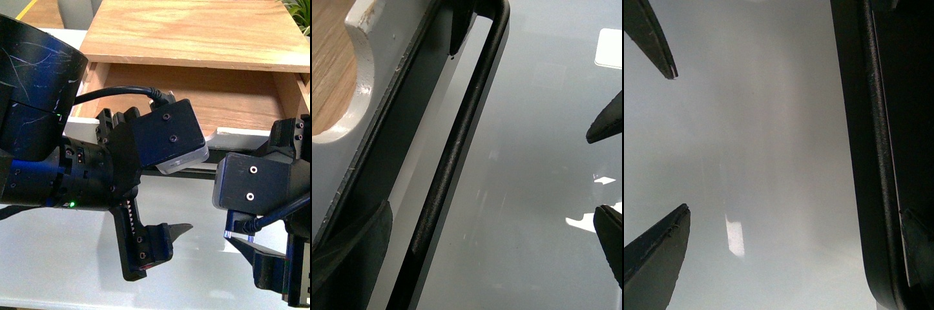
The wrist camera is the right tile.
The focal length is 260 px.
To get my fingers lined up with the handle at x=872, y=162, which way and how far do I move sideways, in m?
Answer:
right: 0.024
